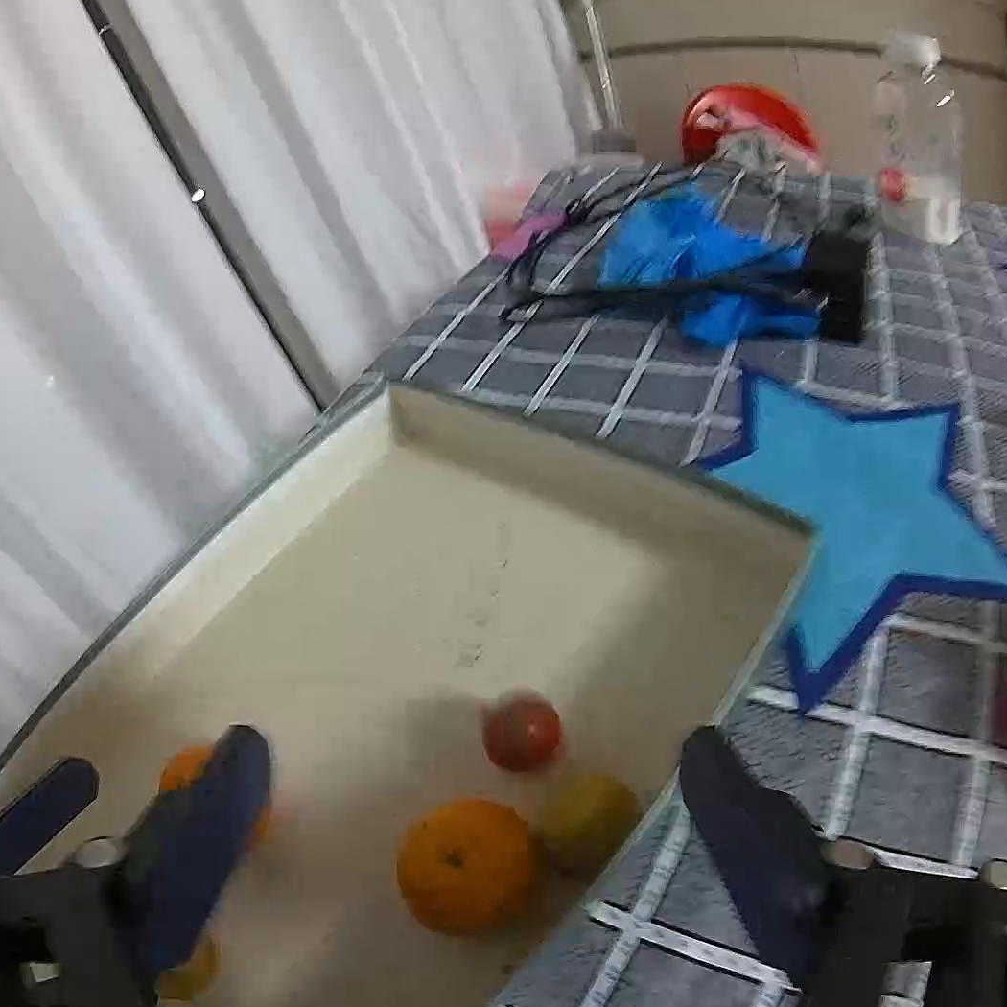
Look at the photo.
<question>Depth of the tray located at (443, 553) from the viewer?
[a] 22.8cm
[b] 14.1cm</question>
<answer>a</answer>
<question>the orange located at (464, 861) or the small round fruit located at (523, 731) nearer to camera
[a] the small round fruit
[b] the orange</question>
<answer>b</answer>
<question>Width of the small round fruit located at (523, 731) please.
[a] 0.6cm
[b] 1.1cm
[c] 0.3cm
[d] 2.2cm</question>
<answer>d</answer>
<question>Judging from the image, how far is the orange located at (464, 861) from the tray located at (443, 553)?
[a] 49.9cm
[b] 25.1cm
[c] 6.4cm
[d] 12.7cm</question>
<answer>d</answer>
